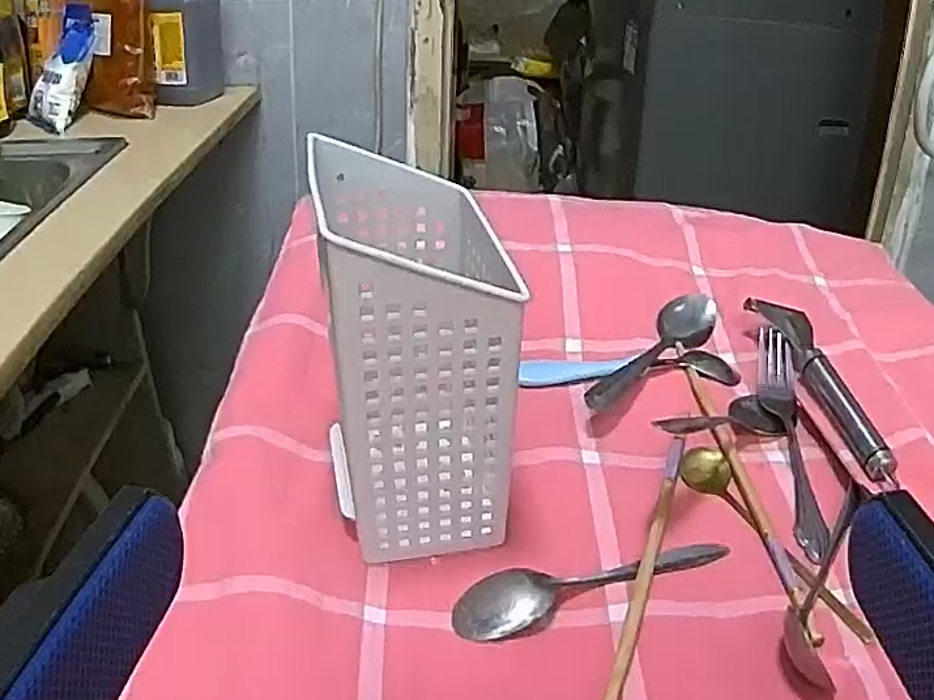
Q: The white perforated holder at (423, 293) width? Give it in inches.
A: Best guess: 2.8 inches.
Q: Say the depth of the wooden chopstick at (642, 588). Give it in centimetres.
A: The depth is 33.2 centimetres.
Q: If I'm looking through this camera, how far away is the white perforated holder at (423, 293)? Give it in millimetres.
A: Estimated at 282 millimetres.
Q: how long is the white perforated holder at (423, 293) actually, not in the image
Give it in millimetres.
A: Best guess, 176 millimetres.
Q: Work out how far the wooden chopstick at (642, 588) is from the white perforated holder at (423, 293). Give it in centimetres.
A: Around 16.6 centimetres, point to point.
